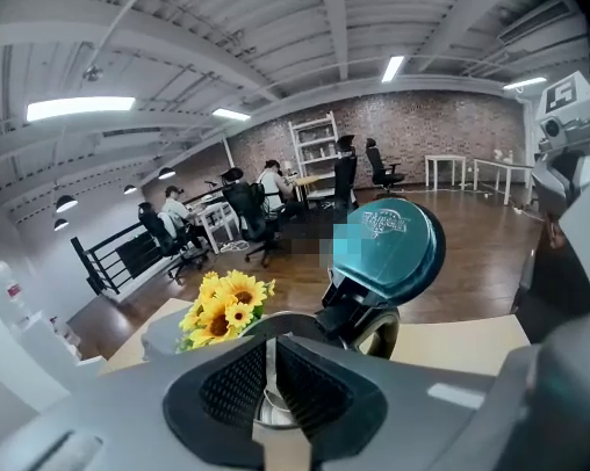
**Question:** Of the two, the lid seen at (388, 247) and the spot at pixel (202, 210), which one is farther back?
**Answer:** spot at pixel (202, 210)

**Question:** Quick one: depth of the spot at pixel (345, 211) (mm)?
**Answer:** 2065

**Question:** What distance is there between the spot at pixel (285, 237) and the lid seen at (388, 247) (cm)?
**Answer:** 268.9

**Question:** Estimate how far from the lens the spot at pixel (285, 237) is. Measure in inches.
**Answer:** 110.3

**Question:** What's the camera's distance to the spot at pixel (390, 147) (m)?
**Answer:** 3.962

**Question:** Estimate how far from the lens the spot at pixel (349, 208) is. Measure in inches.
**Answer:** 80.7

